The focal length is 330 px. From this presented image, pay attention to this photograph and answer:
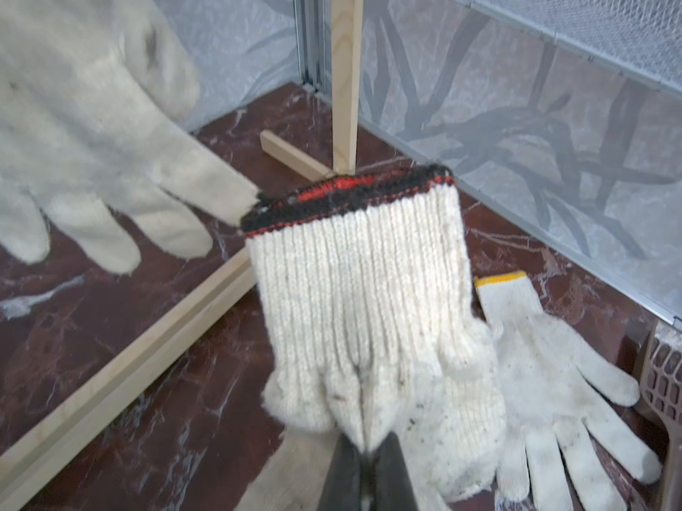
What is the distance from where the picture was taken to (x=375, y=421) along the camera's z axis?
8.6 cm

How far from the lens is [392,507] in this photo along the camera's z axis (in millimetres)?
63

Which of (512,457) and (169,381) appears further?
(169,381)

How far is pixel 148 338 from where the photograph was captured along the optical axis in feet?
0.884

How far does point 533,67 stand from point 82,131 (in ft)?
1.393

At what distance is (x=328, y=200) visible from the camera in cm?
9.6

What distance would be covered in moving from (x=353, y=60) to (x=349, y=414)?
274 mm

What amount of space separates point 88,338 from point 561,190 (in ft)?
1.818

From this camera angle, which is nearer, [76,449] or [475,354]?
[475,354]

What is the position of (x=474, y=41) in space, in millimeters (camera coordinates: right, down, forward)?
(166, -248, 398)

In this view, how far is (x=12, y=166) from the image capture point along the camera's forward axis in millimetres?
169

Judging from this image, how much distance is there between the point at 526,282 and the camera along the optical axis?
0.340 metres

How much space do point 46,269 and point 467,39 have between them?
526 millimetres

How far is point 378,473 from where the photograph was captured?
75 mm

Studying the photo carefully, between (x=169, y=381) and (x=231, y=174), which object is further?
(x=169, y=381)

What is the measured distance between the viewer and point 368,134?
49.2 cm

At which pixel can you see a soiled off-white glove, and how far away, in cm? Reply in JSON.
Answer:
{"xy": [359, 288], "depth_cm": 9.3}

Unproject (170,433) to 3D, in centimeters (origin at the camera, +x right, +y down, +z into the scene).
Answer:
(-13.6, 13.5, 27.4)
